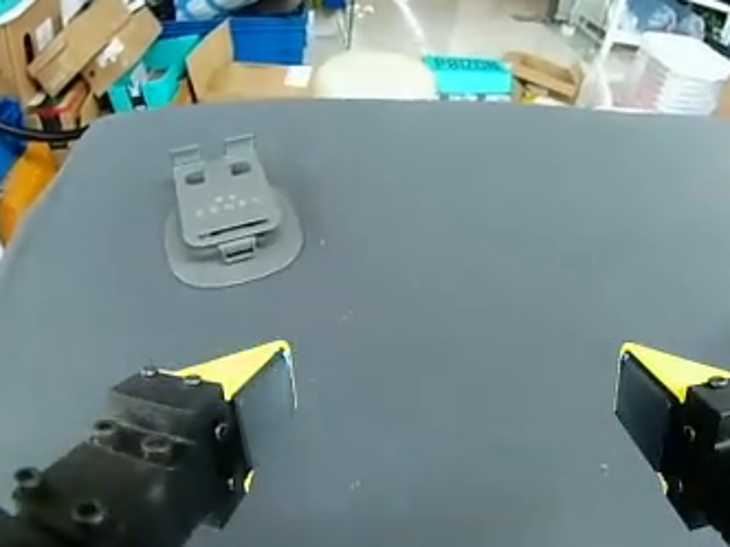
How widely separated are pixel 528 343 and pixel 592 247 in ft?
0.311

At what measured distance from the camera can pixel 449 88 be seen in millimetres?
1623

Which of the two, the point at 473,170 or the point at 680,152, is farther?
the point at 680,152

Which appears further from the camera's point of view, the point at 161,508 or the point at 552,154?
the point at 552,154

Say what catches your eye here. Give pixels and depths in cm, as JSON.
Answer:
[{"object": "grey metal phone stand", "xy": [231, 209], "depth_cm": 25.7}]

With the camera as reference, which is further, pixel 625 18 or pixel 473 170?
pixel 625 18

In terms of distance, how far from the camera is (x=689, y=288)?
0.818 ft

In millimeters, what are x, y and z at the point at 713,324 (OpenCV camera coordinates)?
(211, 42, 230)

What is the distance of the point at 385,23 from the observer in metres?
2.633

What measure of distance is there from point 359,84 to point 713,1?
3.162 meters

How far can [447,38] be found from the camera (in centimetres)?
250.3

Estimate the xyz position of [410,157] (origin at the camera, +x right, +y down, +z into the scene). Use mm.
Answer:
(32, -85, 329)

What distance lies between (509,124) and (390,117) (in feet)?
0.339

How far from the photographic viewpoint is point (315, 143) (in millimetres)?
335

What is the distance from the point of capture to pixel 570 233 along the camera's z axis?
0.925 ft

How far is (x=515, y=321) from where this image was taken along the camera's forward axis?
0.776 feet

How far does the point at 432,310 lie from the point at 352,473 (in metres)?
0.097

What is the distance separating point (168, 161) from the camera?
31.0 cm
